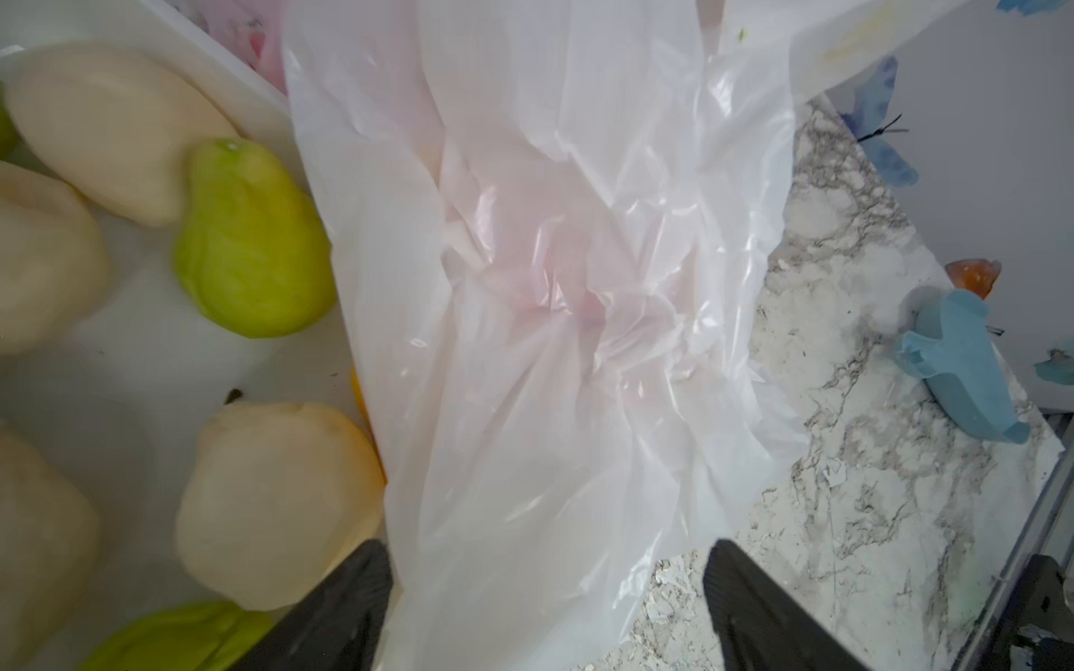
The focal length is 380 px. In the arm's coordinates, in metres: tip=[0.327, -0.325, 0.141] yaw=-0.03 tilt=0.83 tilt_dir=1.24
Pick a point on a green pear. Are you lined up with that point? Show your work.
Green pear: at (251, 264)
Spot straight below the gripper: (472, 508)
Offset right in the picture ≈ -0.107 m
Offset up in the picture ≈ 0.099 m
Picture right, in the arm's axes = (cos(yaw), sin(yaw)) = (cos(-0.03), sin(-0.03)) = (1.000, -0.030)
Picture up, in the arm's axes = (-sin(yaw), cos(yaw)) = (0.030, 1.000)
Move = offset right * picture right + offset up * picture up = -0.107 * (1.000, -0.030) + 0.099 * (0.030, 1.000) = (-0.104, 0.102) m
Target = tip + move = (0.327, -0.325) + (-0.104, 0.102) = (0.223, -0.223) m
Distance to move = sqrt((-0.104)^2 + 0.102^2) = 0.146 m
Lined up (within 0.02 m)? 0.146 >= 0.02, so no
